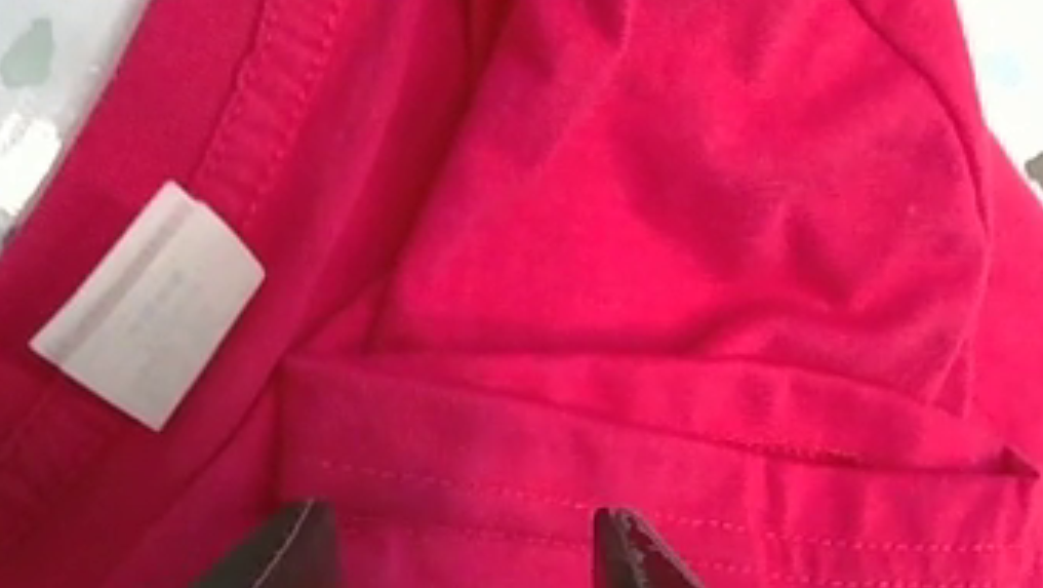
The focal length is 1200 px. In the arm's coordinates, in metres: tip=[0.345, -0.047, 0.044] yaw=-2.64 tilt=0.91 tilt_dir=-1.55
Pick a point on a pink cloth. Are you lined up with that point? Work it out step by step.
Pink cloth: at (552, 44)
Where the gripper would land, going straight down: (385, 499)
Gap right in the image ≈ 0.021 m
Gap up in the image ≈ 0.064 m
Image right, in the arm's axes = (cos(yaw), sin(yaw)) = (cos(-2.64), sin(-2.64)) = (-0.877, -0.481)
Image up, in the arm's axes = (-sin(yaw), cos(yaw)) = (0.481, -0.877)
Move = gap right * image right + gap up * image up = 0.021 * (-0.877, -0.481) + 0.064 * (0.481, -0.877) = (0.012, -0.066) m
Target = tip + move = (0.345, -0.047) + (0.012, -0.066) = (0.357, -0.113) m
Length of the move = sqrt(0.012^2 + (-0.066)^2) = 0.067 m
Lined up (within 0.02 m)? 0.067 >= 0.02, so no
